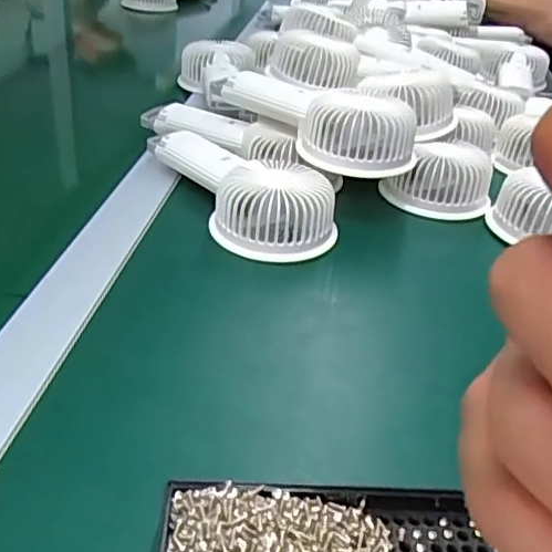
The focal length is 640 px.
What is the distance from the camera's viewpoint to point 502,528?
0.126 m

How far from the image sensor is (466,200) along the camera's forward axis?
0.498 metres

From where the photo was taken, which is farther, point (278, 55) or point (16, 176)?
point (16, 176)

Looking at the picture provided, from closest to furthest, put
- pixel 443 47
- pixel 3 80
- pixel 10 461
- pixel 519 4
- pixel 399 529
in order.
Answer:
pixel 399 529 → pixel 10 461 → pixel 443 47 → pixel 519 4 → pixel 3 80

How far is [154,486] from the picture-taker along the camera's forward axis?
551 millimetres

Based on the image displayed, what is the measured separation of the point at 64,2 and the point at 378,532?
1186mm

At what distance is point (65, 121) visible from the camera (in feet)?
4.241

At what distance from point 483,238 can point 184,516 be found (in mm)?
335

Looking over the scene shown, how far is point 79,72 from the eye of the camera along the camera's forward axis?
82.60 inches

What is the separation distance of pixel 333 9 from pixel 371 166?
1.825 ft

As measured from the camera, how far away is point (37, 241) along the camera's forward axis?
135.1 cm

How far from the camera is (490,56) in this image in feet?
2.614

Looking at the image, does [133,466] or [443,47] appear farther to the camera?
[443,47]

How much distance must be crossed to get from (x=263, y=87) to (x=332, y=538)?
0.369 m

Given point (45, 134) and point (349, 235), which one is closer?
point (349, 235)

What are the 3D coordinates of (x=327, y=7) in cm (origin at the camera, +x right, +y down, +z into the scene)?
(7.5, -38.9, 92.7)

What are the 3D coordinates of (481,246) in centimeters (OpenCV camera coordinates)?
(15.2, -2.2, 47.9)

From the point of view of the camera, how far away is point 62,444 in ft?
1.773

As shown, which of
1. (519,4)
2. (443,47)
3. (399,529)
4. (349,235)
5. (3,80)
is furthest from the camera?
(3,80)

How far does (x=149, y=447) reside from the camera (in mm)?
556

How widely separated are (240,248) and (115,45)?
6.077 feet

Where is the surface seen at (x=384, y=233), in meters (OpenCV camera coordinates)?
(0.082, -0.032, 0.487)

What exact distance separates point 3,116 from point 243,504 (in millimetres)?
1146
